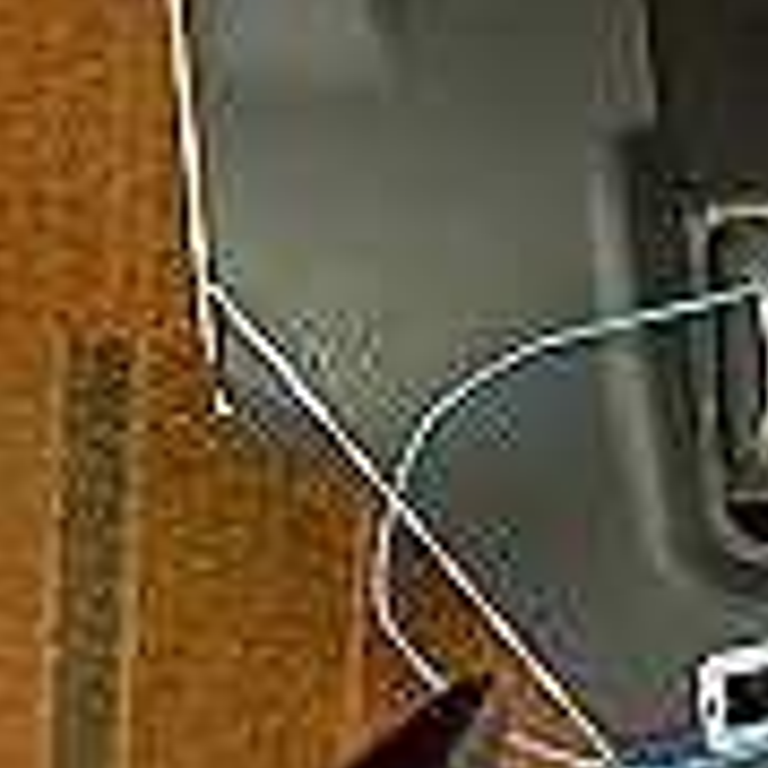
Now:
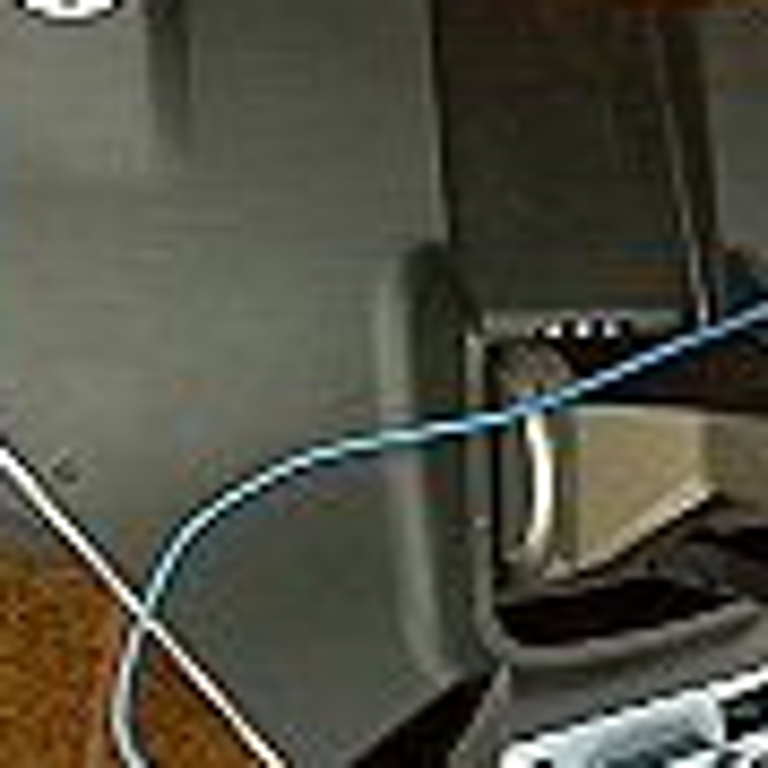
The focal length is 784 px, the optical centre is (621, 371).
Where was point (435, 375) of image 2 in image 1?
[655, 262]
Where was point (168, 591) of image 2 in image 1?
[415, 473]
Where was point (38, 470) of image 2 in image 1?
[297, 361]
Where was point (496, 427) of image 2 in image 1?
[722, 307]
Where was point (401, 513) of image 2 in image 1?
[627, 405]
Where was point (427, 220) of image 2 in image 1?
[635, 104]
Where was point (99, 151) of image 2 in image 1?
[327, 51]
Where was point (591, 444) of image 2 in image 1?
out of view
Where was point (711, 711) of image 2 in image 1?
out of view
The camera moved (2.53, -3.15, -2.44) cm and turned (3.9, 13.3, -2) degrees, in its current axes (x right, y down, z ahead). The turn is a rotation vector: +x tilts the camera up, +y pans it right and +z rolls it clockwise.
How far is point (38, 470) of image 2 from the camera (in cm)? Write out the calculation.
Same point in image 1: (297, 361)
Lens distortion: small
Without the rotation = (297, 361) rotated by (-3.9, -13.3, 2) degrees = (56, 401)
Shift in y = 401 − 470 = -69 px
Pixels from centre = 401 − 371 = 30 px
Depth = (focal length × move down − pixels from centre × move ahead) ÷ shift = (784 × (-3.15) − 30 × (-2.44)) ÷ (-69) = (-2469.6 − (-73.2)) ÷ (-69) = -2396.4 ÷ (-69) = 34.7 cm
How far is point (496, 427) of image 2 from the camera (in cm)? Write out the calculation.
Same point in image 1: (722, 307)
Lens distortion: small
Without the rotation = (722, 307) rotated by (-3.9, -13.3, 2) degrees = (540, 361)
Shift in y = 361 − 427 = -66 px
Pixels from centre = 361 − 371 = -10 px
Depth = (focal length × move down − pixels from centre × move ahead) ÷ shift = (784 × (-3.15) − (-10) × (-2.44)) ÷ (-66) = (-2469.6 − 24.4) ÷ (-66) = -2494 ÷ (-66) = 37.8 cm
